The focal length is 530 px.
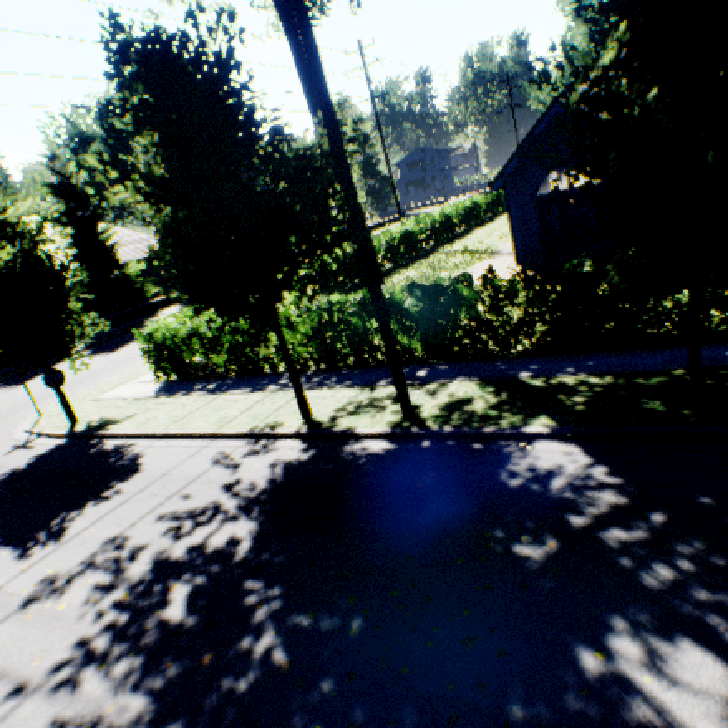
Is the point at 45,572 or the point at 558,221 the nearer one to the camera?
the point at 45,572

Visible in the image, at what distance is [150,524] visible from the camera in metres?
8.70

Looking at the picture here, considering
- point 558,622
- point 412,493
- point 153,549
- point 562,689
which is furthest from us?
point 153,549

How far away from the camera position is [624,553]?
16.8 ft

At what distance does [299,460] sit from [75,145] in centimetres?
9050

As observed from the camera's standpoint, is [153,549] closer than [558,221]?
Yes

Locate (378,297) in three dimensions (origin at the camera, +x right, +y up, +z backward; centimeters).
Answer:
(30, 108, -886)

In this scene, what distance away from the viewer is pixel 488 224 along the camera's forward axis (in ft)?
125

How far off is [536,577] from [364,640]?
1.83m

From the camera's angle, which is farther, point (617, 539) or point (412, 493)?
point (412, 493)

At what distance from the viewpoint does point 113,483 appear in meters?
10.8

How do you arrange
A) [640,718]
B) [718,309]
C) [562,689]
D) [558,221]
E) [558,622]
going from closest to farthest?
[640,718] < [562,689] < [558,622] < [718,309] < [558,221]

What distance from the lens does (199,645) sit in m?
5.75

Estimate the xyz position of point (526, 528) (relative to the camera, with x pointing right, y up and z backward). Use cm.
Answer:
(191, -192, -593)

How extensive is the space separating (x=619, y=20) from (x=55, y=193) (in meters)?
34.6

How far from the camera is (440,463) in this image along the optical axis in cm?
793

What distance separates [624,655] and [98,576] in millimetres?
6816

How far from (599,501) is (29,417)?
695 inches

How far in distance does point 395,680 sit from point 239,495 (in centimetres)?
485

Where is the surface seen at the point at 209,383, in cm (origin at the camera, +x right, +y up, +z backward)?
(-424, -60, -1558)

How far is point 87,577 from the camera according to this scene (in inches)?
305

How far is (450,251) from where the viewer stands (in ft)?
97.2

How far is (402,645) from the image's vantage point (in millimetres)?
4897
